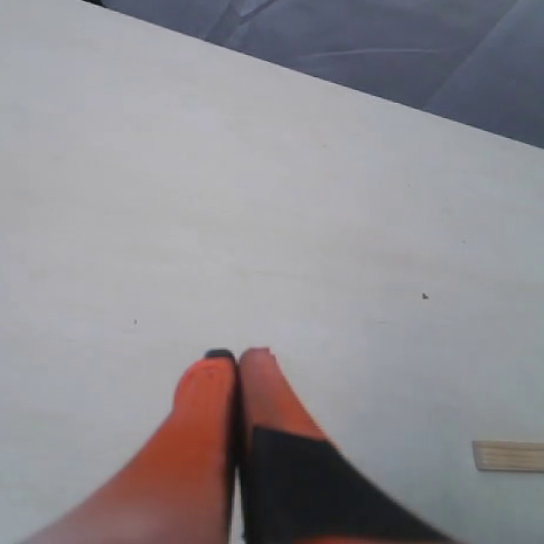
Q1. My fingers vs the sticks at (532, 455): how far apart, left to right?
1. 20.5 cm left 2. 20.5 cm right
A1. 2

Q2. Vertical offset of the sticks at (532, 455) w.r.t. gripper axis, end-effector frame.
1. 21.0 cm up 2. 21.0 cm down
A2. 2

Q3. Along the approach axis only, how far from the fingertips to the sticks at (532, 455)?
1. 22.2 cm 2. 32.8 cm 3. 15.1 cm 4. 10.2 cm
A3. 1

